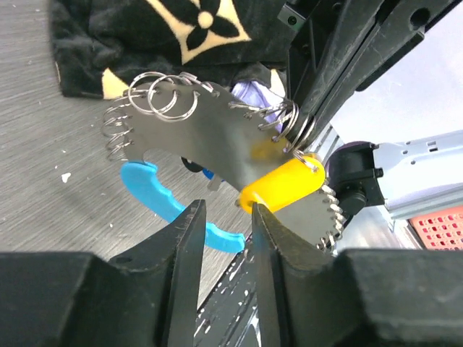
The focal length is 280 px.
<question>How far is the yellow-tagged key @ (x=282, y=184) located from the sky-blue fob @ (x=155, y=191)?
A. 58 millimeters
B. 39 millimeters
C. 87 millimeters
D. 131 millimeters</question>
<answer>C</answer>
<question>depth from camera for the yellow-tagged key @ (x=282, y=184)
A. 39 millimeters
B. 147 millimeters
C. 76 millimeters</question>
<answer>B</answer>
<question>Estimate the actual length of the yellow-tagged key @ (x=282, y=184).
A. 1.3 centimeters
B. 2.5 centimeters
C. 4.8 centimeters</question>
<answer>C</answer>
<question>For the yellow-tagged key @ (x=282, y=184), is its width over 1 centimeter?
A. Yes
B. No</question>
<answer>A</answer>
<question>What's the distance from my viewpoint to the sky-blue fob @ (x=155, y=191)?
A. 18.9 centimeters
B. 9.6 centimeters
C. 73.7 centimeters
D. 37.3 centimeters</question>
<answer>A</answer>
